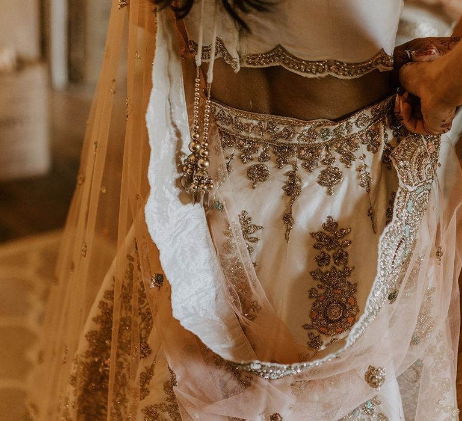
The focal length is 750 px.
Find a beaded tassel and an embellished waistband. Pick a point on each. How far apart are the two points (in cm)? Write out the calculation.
Beaded tassel: pixel (198, 151), depth: about 112.5 cm
Embellished waistband: pixel (298, 126), depth: about 114.6 cm
Difference in the image plane: about 15.9 cm
Depth difference = 114.6 - 112.5 = 2.1 cm
Distance = sqrt(difference in the image plane^2 + depth difference^2) = sqrt(15.9^2 + 2.1^2) = 16.0 cm
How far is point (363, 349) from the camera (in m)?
1.104
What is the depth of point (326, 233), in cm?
114.6
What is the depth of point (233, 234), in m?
1.164
